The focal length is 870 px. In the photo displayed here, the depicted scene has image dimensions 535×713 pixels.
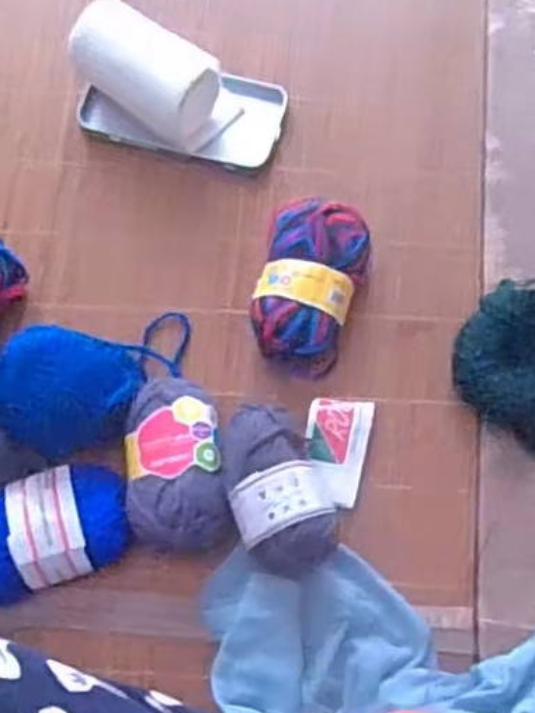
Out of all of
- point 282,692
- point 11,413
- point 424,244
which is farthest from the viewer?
point 424,244

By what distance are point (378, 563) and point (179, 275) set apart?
0.249m

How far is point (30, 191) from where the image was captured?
67.1cm

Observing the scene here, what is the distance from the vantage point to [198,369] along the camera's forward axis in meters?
0.596

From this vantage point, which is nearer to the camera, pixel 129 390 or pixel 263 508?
pixel 263 508

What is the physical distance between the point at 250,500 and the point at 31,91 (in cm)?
38.6

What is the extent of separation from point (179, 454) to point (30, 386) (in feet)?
0.337

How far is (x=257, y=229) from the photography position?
640 millimetres

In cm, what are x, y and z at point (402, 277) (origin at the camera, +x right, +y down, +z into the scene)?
(9.6, -5.6, 61.7)

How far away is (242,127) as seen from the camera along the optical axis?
67.4 cm

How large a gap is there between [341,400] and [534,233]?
0.190 metres

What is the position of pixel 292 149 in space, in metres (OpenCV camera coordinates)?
(0.020, -0.154, 0.665)

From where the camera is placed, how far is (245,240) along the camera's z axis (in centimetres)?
63.8

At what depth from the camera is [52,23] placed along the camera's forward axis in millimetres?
725

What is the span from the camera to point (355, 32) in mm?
710

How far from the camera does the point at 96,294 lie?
2.067 ft

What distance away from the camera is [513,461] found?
21.72 inches

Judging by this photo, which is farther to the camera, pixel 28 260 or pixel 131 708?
pixel 28 260

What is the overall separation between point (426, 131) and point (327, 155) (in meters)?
0.077

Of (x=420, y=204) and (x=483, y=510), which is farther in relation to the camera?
(x=420, y=204)

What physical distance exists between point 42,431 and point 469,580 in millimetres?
284

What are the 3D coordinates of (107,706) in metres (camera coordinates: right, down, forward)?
(-0.080, 0.175, 0.430)

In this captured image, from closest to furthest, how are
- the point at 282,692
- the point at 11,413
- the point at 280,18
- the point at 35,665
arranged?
the point at 35,665
the point at 282,692
the point at 11,413
the point at 280,18
